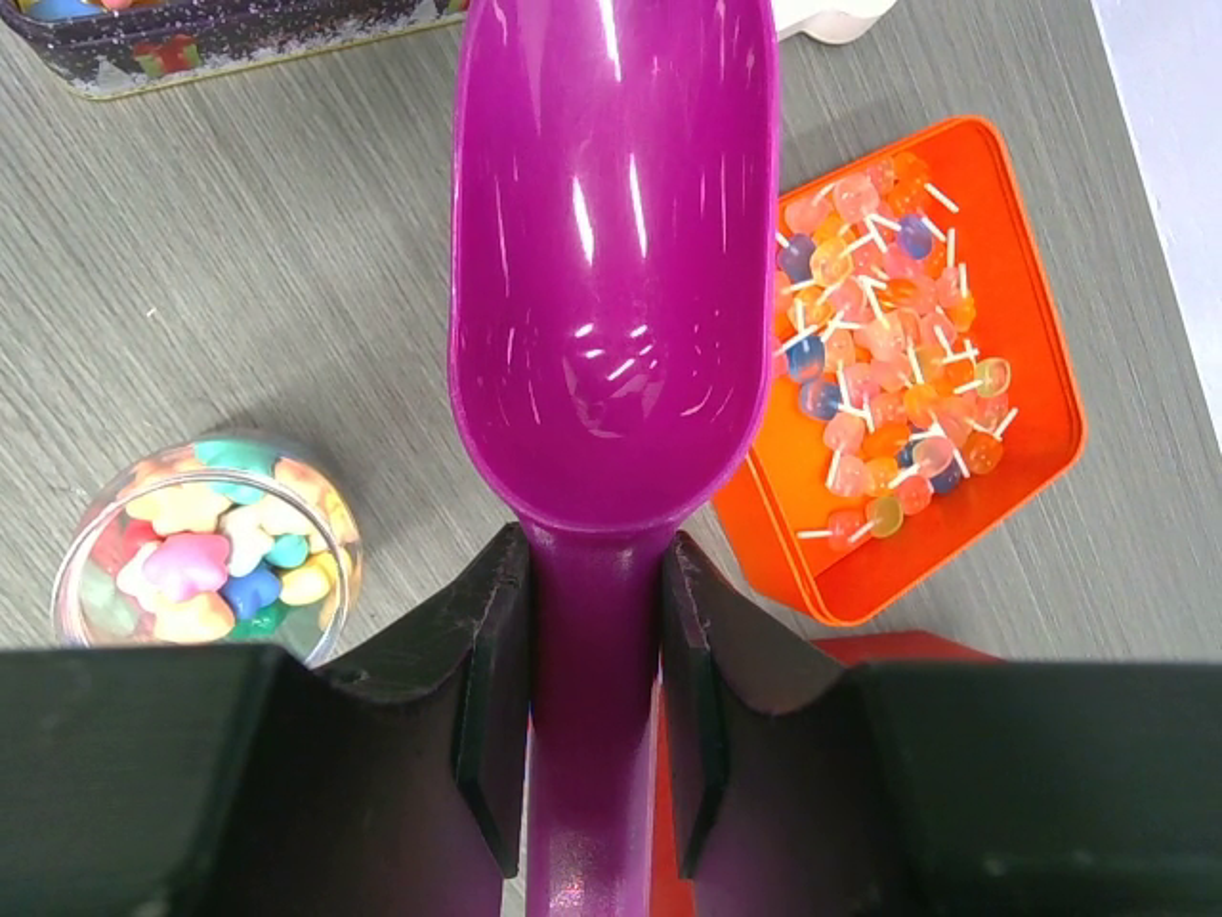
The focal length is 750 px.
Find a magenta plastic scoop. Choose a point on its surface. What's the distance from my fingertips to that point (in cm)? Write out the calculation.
Where the fingertips would meet: pixel (599, 548), depth ~ 14.9 cm
Magenta plastic scoop: pixel (617, 119), depth ~ 15.6 cm
Ahead = object depth - fingertip depth = 15.6 - 14.9 = 0.7 cm
Right of the fingertips ~ 0.4 cm
Down from the fingertips ~ -8.9 cm
Distance = sqrt(ahead**2 + right**2 + down**2) = sqrt(0.7**2 + 0.4**2 + (-8.9)**2) = 8.9 cm
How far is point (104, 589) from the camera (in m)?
0.228
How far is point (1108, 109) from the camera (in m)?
0.451
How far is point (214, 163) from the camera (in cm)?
27.6
